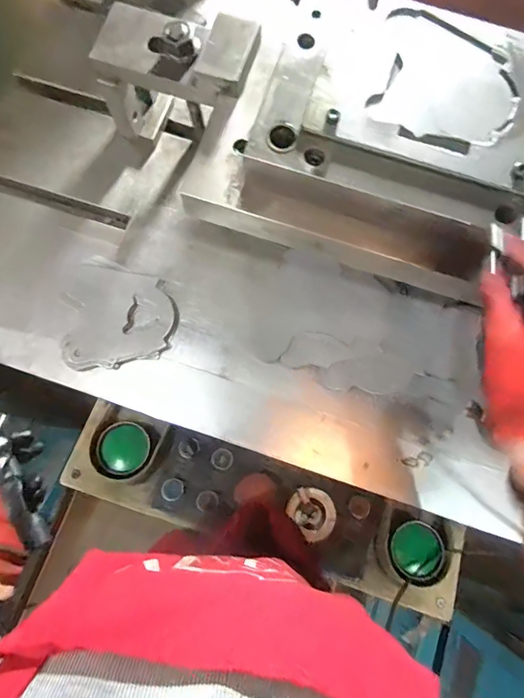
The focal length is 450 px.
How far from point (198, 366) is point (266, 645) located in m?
0.372

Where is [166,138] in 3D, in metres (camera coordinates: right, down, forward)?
(-0.136, -0.301, 0.647)

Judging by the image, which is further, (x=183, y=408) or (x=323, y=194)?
(x=183, y=408)

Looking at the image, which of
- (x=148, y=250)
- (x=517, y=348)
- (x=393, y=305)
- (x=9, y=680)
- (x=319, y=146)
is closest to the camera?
(x=9, y=680)

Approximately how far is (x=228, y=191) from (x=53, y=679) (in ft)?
1.365

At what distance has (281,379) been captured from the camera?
572mm

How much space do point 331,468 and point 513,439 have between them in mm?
249

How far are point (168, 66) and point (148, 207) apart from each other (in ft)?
0.574

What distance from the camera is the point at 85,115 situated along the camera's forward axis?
0.679m

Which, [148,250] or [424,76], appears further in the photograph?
[148,250]

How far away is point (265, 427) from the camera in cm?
57.2

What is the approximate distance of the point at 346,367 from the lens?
1.821 ft

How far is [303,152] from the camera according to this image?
430 millimetres

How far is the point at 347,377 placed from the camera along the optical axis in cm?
55.5

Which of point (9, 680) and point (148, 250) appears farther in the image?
point (148, 250)

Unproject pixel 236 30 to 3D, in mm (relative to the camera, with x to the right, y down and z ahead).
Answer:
(-27, -343, 486)

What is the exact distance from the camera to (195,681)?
21.8 cm

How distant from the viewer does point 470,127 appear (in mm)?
434

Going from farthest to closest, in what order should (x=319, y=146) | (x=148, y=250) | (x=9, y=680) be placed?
(x=148, y=250) → (x=319, y=146) → (x=9, y=680)

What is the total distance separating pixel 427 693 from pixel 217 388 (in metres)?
0.397

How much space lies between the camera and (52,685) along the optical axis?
0.719ft

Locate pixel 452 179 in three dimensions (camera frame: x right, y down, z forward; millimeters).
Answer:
(179, -159, 424)

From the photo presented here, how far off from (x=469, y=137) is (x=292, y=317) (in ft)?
0.884
